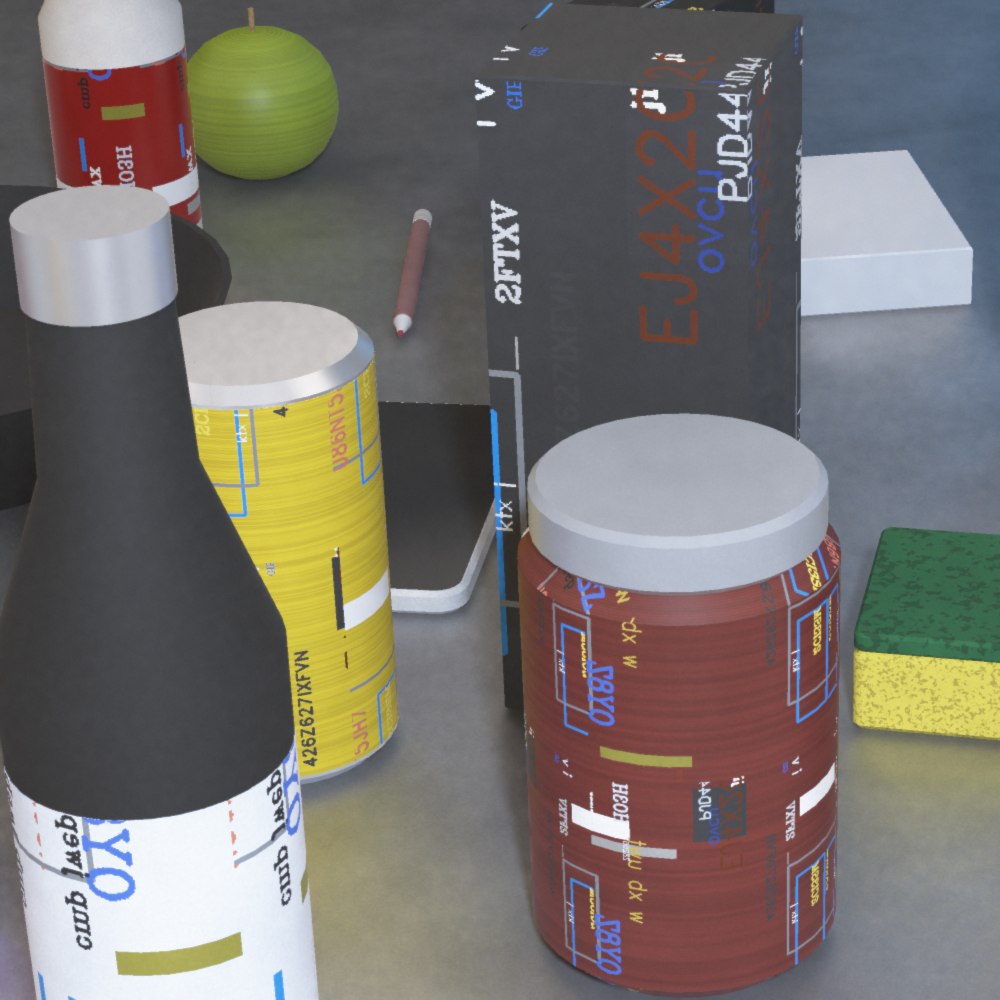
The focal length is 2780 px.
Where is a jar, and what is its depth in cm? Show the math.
Location: (681, 702)
Edges: (524, 706), (838, 706)
Apparent span = 838 - 524 = 314 px
Real span ≈ 7.5 cm
Depth = focal length · real span / apparent span = 2780 · 7.5 / 314 = 66.4 cm
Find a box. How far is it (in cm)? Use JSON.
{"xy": [877, 237], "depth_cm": 106.9}
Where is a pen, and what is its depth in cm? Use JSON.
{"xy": [412, 271], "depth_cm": 110.1}
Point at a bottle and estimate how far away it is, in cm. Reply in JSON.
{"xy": [140, 650], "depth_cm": 53.6}
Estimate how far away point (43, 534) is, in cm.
54.0
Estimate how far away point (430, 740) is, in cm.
79.3
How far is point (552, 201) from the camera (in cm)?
73.2
